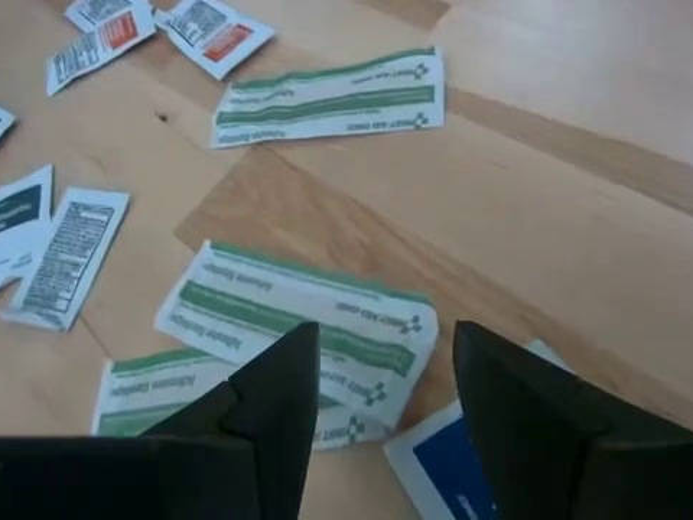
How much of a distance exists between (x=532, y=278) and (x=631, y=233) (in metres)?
0.028

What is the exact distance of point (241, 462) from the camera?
0.052 m

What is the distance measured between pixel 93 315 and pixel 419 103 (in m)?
0.134

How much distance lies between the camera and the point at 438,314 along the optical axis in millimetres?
128

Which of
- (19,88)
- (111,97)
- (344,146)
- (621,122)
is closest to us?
(621,122)

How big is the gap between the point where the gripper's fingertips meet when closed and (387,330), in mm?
19

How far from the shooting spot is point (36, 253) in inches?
7.09

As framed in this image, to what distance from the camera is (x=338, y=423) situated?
0.399 ft

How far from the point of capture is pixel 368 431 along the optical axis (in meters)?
0.119

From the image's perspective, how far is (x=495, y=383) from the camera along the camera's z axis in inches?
3.24

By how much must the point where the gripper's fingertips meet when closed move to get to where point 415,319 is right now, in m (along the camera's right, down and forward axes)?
(0.009, -0.004, 0.019)

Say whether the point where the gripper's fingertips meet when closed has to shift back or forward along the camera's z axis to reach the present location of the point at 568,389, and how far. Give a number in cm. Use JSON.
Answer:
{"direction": "back", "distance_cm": 3.8}

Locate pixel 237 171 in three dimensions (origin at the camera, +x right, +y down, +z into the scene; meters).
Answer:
(-0.040, -0.032, 0.171)

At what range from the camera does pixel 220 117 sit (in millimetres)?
186

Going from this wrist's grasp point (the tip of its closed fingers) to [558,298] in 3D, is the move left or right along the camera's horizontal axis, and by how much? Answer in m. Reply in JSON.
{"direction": "right", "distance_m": 0.045}

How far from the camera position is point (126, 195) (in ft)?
0.595

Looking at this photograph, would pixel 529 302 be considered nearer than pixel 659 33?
Yes

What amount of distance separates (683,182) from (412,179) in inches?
2.93

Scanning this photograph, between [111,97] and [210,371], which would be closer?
[210,371]

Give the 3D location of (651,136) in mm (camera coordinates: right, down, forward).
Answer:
(88, -35, 133)

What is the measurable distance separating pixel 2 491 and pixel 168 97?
19.4 centimetres

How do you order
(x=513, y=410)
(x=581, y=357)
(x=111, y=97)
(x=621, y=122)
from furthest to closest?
(x=111, y=97)
(x=621, y=122)
(x=581, y=357)
(x=513, y=410)

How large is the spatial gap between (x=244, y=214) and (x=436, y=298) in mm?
73

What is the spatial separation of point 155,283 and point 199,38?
12.0cm

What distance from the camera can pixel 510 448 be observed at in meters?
0.078

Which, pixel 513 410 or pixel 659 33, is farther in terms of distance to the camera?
pixel 659 33

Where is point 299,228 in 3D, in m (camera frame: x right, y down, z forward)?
(-0.015, -0.010, 0.153)
